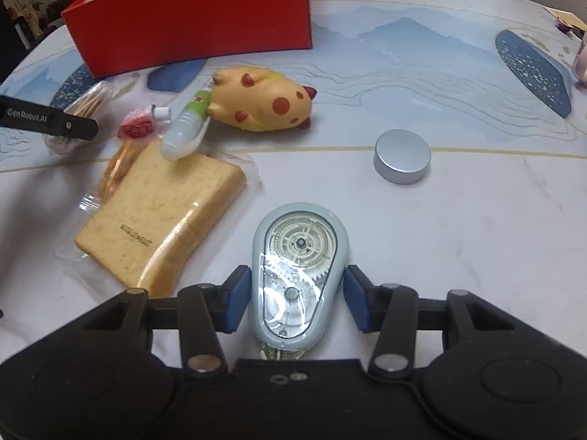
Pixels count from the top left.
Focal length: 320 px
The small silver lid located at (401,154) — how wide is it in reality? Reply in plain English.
About 3.9 centimetres across.
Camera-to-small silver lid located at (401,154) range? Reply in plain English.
I'd estimate 20.7 centimetres.
